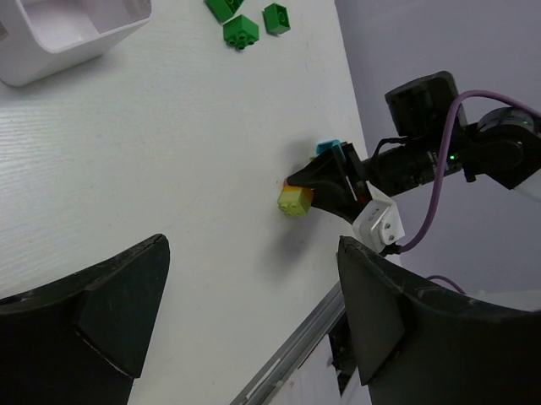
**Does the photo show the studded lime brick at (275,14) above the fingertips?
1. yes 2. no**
1.

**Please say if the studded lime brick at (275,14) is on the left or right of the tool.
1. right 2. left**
1.

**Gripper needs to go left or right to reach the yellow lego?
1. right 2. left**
1.

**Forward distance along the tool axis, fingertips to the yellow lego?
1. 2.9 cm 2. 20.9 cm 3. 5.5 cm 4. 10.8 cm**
2.

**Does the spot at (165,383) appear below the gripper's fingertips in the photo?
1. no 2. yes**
2.

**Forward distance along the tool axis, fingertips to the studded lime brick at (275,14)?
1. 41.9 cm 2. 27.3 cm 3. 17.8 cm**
1.

